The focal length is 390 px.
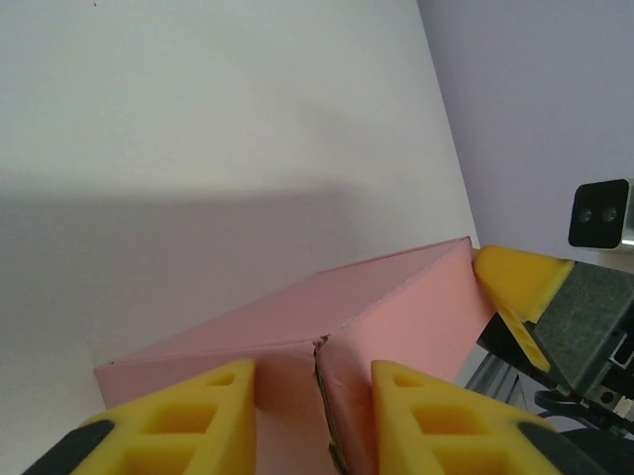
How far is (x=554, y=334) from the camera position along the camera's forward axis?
170 millimetres

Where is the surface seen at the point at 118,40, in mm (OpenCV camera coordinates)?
(-89, -90, 175)

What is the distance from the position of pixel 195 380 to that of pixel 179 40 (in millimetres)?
189

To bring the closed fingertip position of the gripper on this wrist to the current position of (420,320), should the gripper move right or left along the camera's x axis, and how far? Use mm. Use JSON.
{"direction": "right", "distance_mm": 33}

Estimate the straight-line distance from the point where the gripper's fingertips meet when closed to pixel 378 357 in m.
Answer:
0.016

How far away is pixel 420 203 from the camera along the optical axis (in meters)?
0.447

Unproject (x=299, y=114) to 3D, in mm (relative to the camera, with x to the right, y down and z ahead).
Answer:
(-10, -89, 281)

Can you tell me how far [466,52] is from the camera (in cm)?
69.1

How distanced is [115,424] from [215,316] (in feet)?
0.411

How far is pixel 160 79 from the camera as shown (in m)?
0.189

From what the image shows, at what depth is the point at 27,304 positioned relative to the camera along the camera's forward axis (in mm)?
127

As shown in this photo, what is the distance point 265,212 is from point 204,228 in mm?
47

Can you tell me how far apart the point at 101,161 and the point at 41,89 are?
32 millimetres

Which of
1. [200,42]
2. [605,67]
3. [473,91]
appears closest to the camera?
[200,42]

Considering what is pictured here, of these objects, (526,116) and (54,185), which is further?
(526,116)

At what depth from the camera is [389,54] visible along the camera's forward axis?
467mm

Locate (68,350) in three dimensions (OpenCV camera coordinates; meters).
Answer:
(-0.085, 0.040, 0.134)

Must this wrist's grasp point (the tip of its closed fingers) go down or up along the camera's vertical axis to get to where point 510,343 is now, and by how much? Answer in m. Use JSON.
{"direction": "down", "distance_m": 0.032}

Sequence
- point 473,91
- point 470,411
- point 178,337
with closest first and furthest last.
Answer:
1. point 470,411
2. point 178,337
3. point 473,91

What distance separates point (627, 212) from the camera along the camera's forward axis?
0.212 m

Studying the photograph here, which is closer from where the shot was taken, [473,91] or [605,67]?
[605,67]

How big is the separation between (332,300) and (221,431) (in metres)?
0.073

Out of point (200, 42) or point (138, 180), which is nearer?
point (138, 180)

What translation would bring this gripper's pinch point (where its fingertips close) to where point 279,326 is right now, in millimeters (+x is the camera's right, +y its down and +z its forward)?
(-12, -9, 17)

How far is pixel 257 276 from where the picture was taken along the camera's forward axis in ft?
0.705

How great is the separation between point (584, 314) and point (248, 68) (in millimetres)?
226

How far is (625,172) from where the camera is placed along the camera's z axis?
56.4 centimetres
